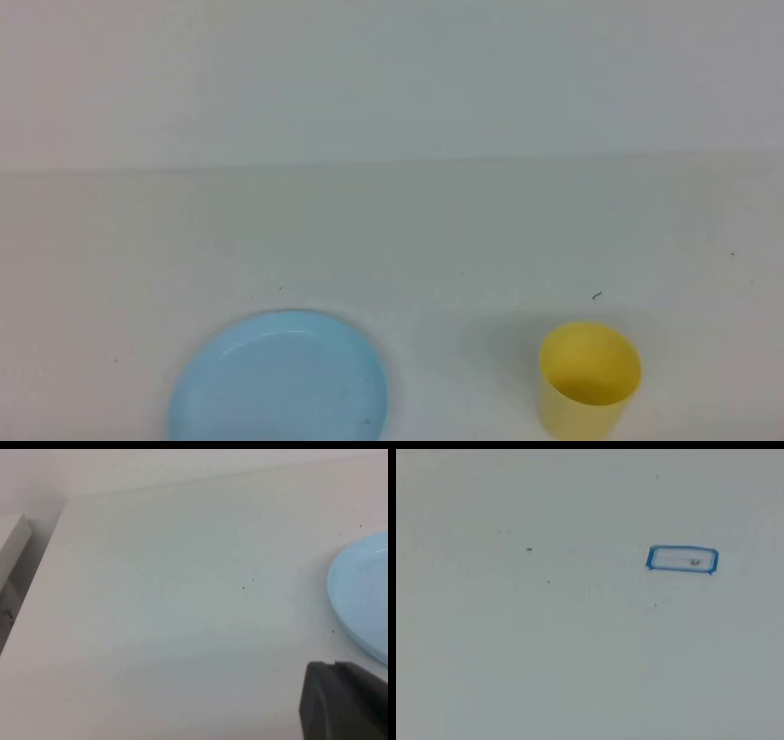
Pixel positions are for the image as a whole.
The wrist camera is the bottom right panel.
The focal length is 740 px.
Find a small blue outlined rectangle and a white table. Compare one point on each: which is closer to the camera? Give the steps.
Small blue outlined rectangle: at (681, 561), depth ≈ 41.1 cm
White table: at (519, 729), depth ≈ 33.0 cm
Compare the depths: 33.0 < 41.1
Answer: white table
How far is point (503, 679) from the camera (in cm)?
35.4
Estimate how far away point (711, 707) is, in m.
0.331
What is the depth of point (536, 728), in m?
0.329
